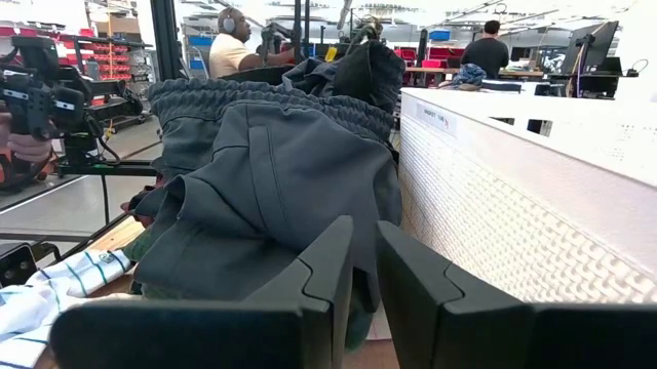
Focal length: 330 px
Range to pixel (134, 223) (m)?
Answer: Roughly 0.55 m
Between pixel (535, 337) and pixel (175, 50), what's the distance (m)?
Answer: Roughly 0.79 m
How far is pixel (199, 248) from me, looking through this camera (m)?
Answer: Roughly 0.22 m
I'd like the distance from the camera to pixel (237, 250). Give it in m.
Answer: Roughly 0.23 m
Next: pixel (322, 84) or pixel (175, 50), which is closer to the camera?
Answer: Pixel (322, 84)
